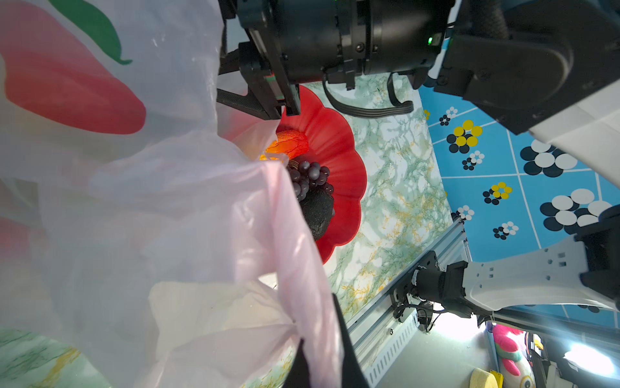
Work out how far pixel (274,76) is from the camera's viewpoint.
I'd estimate 14.1 centimeters.
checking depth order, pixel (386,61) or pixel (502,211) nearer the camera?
The nearer one is pixel (386,61).
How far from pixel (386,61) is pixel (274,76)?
Estimated: 7.3 centimeters.
